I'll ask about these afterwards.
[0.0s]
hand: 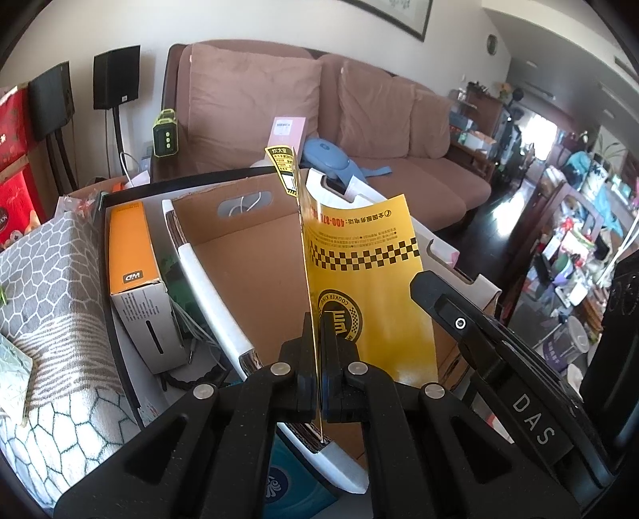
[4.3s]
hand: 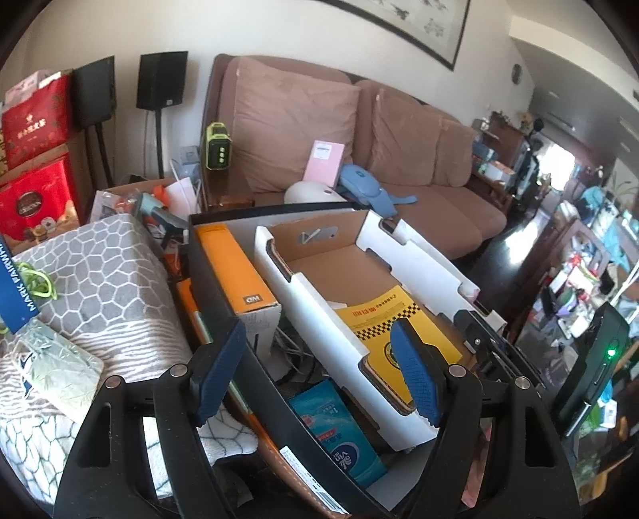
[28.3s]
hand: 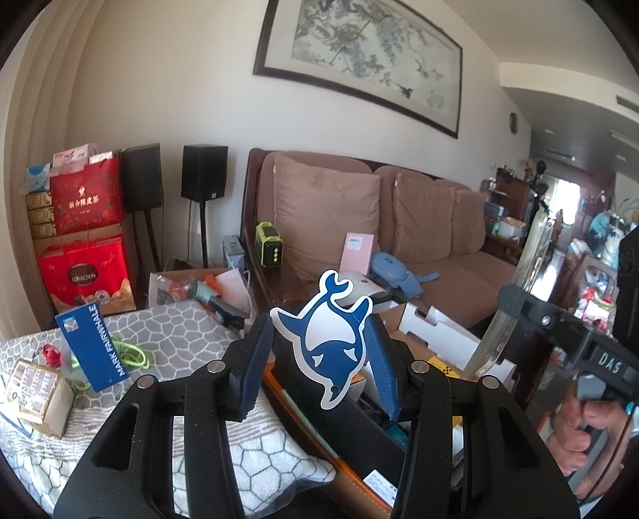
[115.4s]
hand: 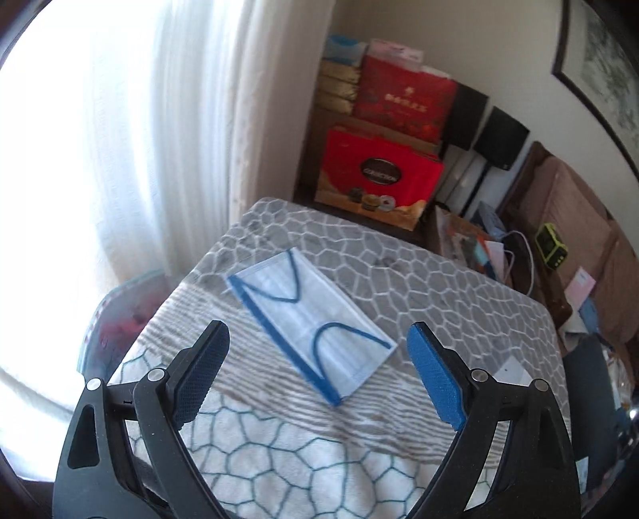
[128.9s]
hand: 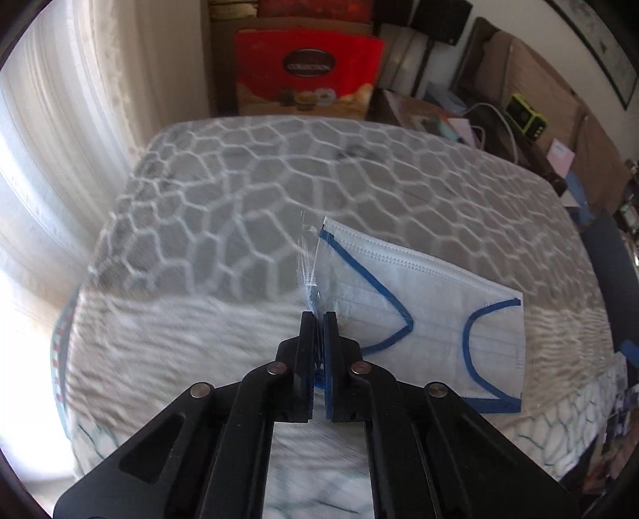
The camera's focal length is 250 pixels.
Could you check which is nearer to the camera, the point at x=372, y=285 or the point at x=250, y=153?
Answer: point at x=372, y=285
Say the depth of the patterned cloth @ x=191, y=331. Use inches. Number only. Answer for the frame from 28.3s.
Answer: 15.3
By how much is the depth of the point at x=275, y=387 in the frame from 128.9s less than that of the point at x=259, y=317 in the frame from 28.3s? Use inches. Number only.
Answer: 1.6
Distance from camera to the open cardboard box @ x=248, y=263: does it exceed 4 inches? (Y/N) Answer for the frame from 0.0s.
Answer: Y
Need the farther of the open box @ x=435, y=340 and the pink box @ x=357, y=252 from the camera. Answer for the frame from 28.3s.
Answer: pink box
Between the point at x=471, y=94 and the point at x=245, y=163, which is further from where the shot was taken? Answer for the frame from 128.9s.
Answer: point at x=471, y=94
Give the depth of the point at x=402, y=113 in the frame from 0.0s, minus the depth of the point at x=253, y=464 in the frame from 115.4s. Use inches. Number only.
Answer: 41.6
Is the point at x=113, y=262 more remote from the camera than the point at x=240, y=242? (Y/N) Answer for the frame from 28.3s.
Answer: N
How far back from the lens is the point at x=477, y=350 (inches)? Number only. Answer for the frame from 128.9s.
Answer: 5.0
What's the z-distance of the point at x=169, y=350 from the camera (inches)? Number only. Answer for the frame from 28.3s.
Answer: 13.1
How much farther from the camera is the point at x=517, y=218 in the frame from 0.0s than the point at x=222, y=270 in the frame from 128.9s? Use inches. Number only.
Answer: 89.8
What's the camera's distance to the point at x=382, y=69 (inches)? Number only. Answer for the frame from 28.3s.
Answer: 46.2
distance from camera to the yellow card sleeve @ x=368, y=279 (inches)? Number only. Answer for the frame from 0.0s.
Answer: 5.8
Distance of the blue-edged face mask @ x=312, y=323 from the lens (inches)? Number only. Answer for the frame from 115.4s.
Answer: 9.5
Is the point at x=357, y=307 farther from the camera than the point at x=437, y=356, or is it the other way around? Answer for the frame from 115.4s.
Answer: point at x=357, y=307
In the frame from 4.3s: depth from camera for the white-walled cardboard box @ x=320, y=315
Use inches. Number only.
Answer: 7.3
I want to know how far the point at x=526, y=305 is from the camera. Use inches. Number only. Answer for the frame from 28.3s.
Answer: 4.3
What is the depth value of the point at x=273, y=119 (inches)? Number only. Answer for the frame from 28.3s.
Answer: 41.8
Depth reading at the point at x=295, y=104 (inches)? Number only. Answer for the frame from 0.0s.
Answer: 32.0
